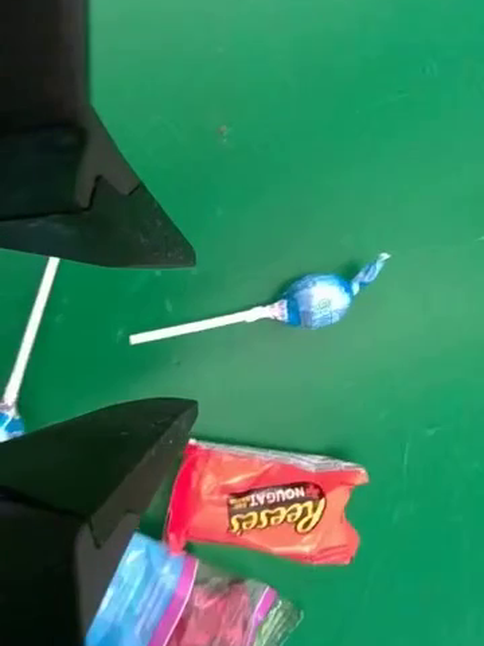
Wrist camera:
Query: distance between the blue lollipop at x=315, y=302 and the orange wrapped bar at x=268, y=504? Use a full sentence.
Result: The Euclidean distance from the blue lollipop at x=315, y=302 to the orange wrapped bar at x=268, y=504 measures 6.8 cm.
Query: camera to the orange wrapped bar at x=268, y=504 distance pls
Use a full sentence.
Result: The range from the camera to the orange wrapped bar at x=268, y=504 is 14.7 cm.
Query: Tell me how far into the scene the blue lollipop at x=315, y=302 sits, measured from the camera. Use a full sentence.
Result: The z-distance from the camera to the blue lollipop at x=315, y=302 is 14.9 cm.
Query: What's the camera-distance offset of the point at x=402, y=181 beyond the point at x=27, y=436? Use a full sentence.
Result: The point at x=402, y=181 is farther from the camera than the point at x=27, y=436 by 8.0 cm.
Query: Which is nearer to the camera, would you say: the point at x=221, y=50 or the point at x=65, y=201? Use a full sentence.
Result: Checking the point at x=221, y=50 against the point at x=65, y=201, the one with less depth is the point at x=65, y=201.
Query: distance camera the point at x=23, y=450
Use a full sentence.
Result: Looking through the camera, the point at x=23, y=450 is about 8.3 cm away.
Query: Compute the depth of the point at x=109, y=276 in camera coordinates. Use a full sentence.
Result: Looking through the camera, the point at x=109, y=276 is about 15.1 cm away.
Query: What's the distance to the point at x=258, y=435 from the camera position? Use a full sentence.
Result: The distance from the camera to the point at x=258, y=435 is 16.4 cm.
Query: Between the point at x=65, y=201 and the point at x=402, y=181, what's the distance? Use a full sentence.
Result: A string stretched from the point at x=65, y=201 to the point at x=402, y=181 would measure 15.2 cm.
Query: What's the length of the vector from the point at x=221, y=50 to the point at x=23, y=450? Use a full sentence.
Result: The point at x=23, y=450 lies at a distance from the point at x=221, y=50 of about 14.8 cm.
